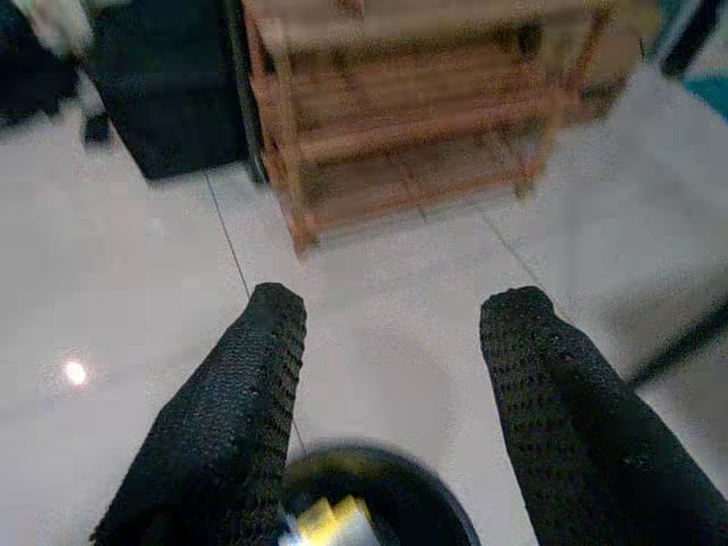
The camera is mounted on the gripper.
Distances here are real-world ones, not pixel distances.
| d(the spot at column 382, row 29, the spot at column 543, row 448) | 61.4 centimetres |
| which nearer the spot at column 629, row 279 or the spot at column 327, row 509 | the spot at column 327, row 509 |
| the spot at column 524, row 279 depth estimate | 89.3 centimetres |
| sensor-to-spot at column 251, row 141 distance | 89.8 centimetres |
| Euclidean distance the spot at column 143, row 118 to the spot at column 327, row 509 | 75.6 centimetres |
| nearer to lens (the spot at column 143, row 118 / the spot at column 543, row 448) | the spot at column 543, row 448 |
